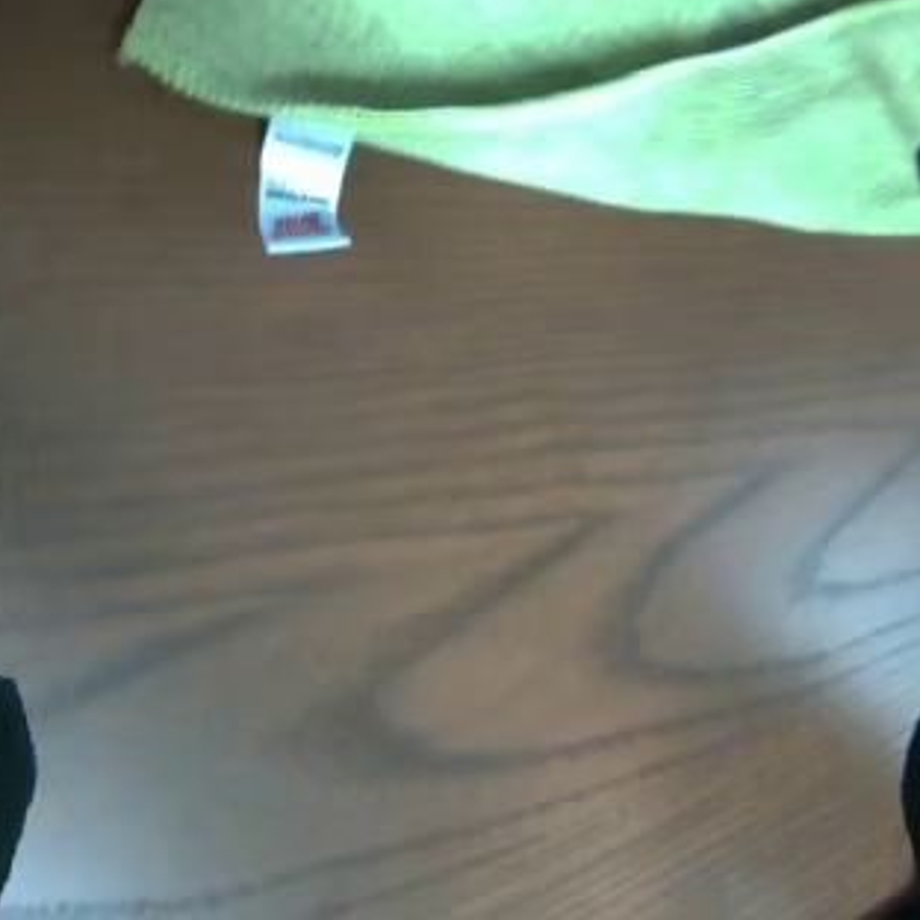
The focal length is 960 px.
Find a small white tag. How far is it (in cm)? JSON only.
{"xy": [311, 148], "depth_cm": 24.4}
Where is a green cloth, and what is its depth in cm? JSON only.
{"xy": [573, 25], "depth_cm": 28.7}
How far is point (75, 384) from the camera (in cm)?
21.5
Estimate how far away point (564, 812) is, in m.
0.305
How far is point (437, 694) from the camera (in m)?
0.274
